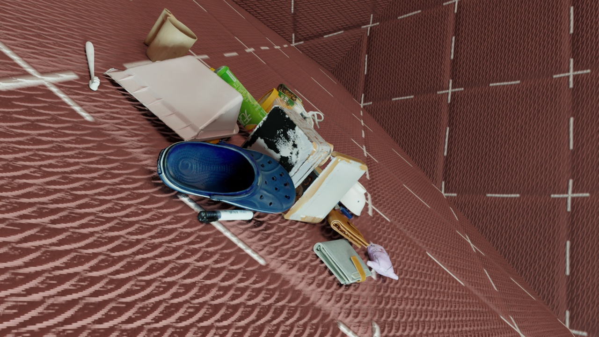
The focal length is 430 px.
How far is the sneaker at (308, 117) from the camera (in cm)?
103.0
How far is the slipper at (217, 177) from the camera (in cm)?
71.4
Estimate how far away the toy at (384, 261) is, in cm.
101.8
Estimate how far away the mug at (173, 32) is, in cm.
106.5
